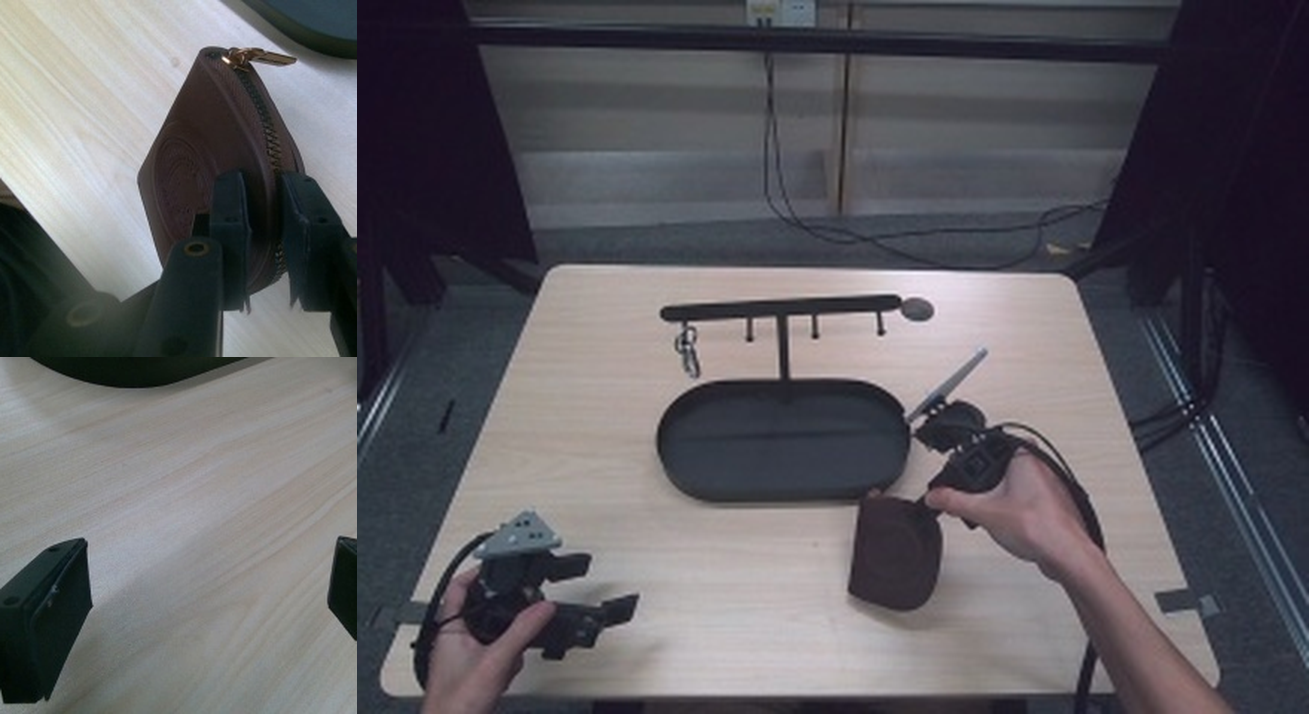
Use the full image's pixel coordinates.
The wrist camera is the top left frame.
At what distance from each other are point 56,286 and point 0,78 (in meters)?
0.170

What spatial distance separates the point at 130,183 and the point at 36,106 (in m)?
0.092

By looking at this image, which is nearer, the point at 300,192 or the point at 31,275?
the point at 300,192

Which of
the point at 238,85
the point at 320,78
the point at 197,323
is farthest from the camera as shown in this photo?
the point at 320,78

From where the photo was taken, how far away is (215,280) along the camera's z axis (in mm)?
62

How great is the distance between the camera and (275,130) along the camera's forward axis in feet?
0.383

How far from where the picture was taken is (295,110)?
0.575 feet

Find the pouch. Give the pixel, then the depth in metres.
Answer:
(216, 157), 0.135 metres

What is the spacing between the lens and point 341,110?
0.542 feet

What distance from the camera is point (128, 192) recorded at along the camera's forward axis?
0.727 ft

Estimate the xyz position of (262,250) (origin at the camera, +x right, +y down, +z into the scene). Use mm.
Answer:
(30, 26, 112)

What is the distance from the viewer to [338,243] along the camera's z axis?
7.0cm

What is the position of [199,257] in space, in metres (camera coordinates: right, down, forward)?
(0.005, 0.017, 0.069)

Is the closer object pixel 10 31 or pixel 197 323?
pixel 197 323

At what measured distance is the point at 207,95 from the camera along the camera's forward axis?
13.3cm

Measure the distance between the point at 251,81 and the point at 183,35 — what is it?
3.56 inches

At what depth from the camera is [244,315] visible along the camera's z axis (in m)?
0.194

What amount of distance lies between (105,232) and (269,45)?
0.525 ft
